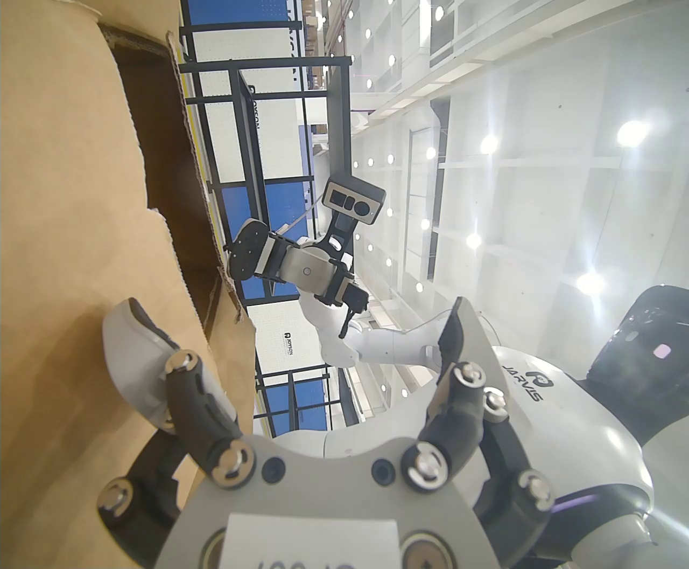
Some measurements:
### What depth would a depth sensor at the camera report for the spot at x=406, y=274 (feet)?
From the look of it, the spot at x=406, y=274 is 19.9 ft from the camera.

### What is the true 3D distance from the spot at x=556, y=369 to the spot at x=422, y=248 (feet)?
Measured point to point, the spot at x=556, y=369 and the spot at x=422, y=248 are 17.8 ft apart.

### Could you check if the spot at x=521, y=277 is closer to the camera than 10 ft? Yes or no?
no

### Can you measure the spot at x=406, y=274 to the spot at x=535, y=59 (feet)?
The 3D distance between the spot at x=406, y=274 and the spot at x=535, y=59 comes to 13.6 ft.

### I want to know how far the spot at x=556, y=369 is from the camera. Answer in feet.
The distance from the camera to the spot at x=556, y=369 is 1.3 ft.

### depth from camera for the spot at x=422, y=248
Answer in feet.
Along the camera's viewing axis, the spot at x=422, y=248 is 18.0 ft out.

### how far away is the spot at x=535, y=59 from the camera in this shot
Answer in feet.
The photo places the spot at x=535, y=59 at a depth of 10.3 ft.

### What's the distance to the spot at x=602, y=406 from the camera position (feet)?
In this image, the depth of the spot at x=602, y=406 is roughly 1.1 ft.

